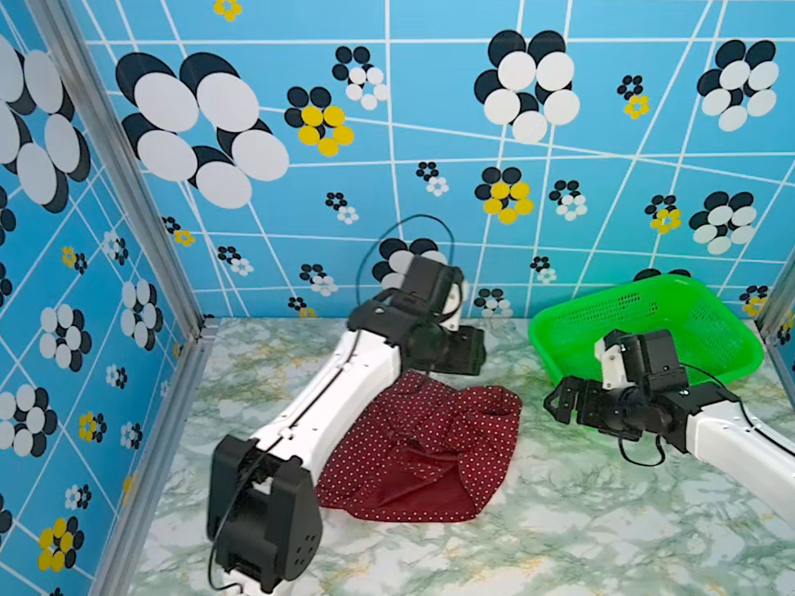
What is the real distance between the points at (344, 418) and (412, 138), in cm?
57.2
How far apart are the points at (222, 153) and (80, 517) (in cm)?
61.0
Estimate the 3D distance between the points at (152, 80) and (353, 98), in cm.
29.6
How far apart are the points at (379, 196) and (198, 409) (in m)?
0.509
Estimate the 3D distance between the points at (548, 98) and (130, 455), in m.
0.922
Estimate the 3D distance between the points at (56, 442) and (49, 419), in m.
0.043
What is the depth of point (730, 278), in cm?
118.1
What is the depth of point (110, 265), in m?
0.986
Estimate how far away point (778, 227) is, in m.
1.087
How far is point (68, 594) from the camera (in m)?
0.868
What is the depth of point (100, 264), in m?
0.963
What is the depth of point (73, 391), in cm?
90.6
